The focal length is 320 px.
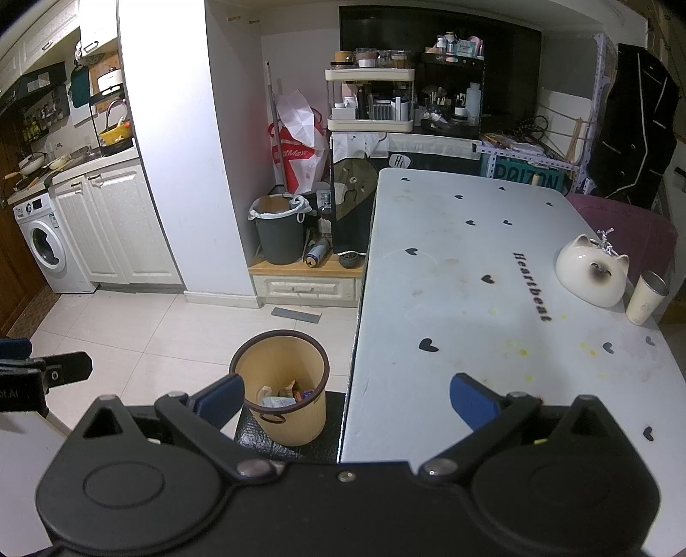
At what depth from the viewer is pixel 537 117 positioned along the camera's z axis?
3.892 feet

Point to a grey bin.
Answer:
[281,234]

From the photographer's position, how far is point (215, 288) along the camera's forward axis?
159.0cm

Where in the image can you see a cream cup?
[645, 300]

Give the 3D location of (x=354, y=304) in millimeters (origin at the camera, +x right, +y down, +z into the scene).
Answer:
(22, 32, 1571)

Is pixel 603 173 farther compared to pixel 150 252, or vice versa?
pixel 150 252

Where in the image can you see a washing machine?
(45, 244)

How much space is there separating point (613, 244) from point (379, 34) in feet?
4.329

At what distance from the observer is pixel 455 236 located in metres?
0.720

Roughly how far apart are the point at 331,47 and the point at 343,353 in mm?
1429

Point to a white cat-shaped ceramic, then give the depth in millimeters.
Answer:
(594, 274), 507 millimeters

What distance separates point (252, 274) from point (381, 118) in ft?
3.008

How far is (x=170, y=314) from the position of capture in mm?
1596

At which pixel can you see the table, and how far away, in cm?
[472, 300], 55.6 cm

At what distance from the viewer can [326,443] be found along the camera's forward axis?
85.7 centimetres

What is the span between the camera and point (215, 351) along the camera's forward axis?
4.637 ft

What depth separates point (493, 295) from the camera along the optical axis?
0.566 meters

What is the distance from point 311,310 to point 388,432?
1.243 meters

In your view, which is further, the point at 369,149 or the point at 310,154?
the point at 310,154

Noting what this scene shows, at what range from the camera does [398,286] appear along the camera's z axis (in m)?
0.589

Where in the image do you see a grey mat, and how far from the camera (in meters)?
(297, 315), 1.570 meters

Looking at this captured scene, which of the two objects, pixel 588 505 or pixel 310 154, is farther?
pixel 310 154

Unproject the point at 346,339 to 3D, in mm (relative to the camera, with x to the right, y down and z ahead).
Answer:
(-17, 190, 1454)
